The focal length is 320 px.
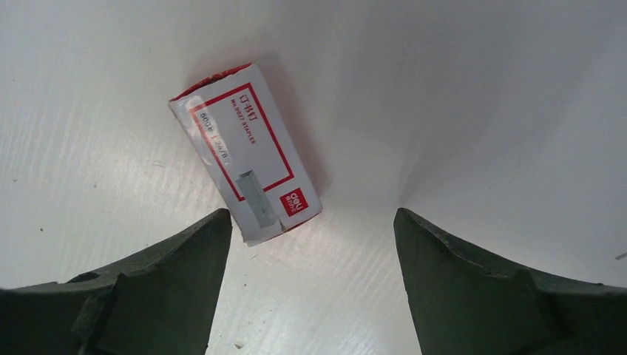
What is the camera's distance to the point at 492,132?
0.143m

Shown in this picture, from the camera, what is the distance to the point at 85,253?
0.165 m

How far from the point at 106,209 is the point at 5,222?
53 mm

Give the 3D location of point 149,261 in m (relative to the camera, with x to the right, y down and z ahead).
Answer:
(-0.045, 0.023, 0.085)

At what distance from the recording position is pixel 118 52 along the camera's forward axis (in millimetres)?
132

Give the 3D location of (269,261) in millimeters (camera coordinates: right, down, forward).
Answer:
(-25, 44, 166)

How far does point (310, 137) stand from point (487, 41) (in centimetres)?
8.4

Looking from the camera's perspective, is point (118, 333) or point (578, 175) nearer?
point (118, 333)

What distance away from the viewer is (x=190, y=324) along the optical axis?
0.100 m

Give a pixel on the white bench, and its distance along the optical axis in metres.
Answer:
(480, 89), 0.137 metres

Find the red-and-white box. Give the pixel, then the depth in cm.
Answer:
(244, 148), 12.9 cm

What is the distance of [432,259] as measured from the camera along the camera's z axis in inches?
4.04

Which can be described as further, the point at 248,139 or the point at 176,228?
the point at 176,228

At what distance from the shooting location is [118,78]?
0.443 ft

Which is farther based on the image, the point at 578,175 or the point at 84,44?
the point at 578,175

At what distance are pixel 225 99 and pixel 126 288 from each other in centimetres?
7.7

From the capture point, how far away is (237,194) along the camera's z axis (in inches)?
5.33

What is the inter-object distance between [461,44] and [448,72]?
1.2cm

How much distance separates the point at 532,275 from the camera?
0.246ft
